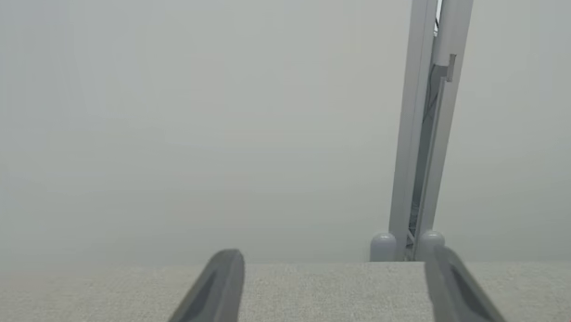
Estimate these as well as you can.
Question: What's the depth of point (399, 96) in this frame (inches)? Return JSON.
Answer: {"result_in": 23}

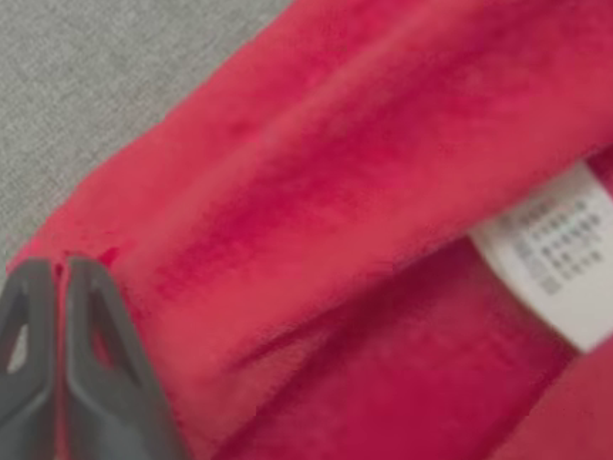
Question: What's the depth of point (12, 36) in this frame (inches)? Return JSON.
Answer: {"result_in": 7}

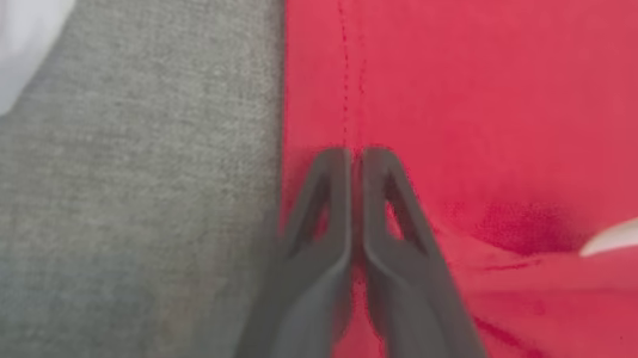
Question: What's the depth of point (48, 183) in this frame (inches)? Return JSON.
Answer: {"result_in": 4}

